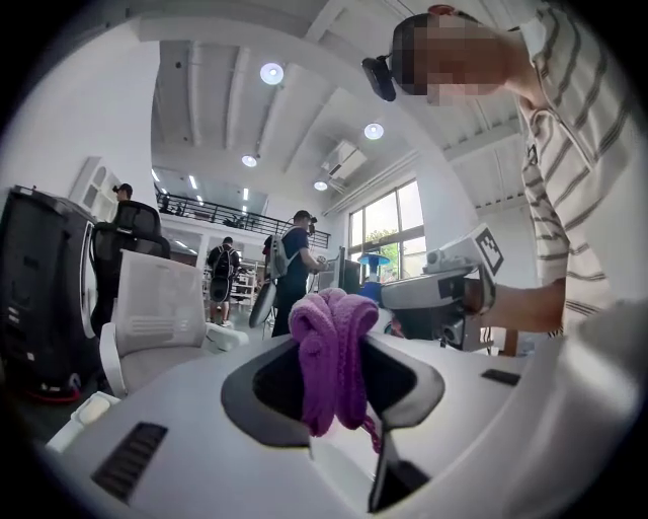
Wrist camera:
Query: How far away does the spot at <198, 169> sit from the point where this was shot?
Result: ~4.44 m
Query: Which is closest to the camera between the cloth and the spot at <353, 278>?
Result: The cloth
